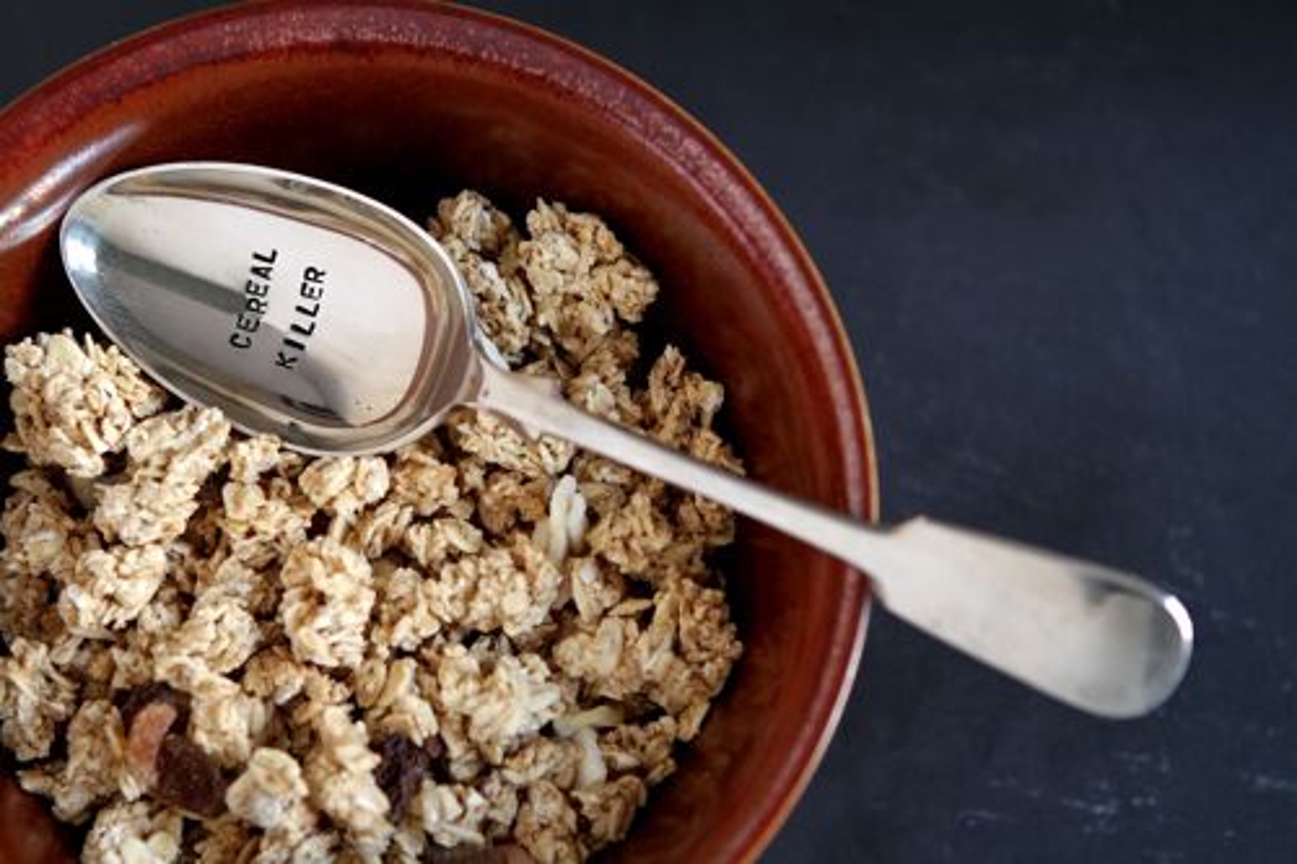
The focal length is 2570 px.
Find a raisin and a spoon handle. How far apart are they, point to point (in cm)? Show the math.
Raisin: at (475, 854), depth ≈ 40.0 cm
Spoon handle: at (929, 574), depth ≈ 37.3 cm
Difference in the image plane ≈ 8.1 cm
Depth difference = 40.0 − 37.3 = 2.7 cm
Total distance = √(difference in the image plane² + depth difference²) = √(8.1² + 2.7²) = 8.5 cm
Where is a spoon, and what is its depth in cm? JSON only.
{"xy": [411, 356], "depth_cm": 41.2}
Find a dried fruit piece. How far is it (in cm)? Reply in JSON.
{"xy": [149, 740], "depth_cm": 39.1}
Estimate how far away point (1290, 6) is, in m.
0.501
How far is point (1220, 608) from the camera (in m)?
0.482
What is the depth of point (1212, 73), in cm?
49.9
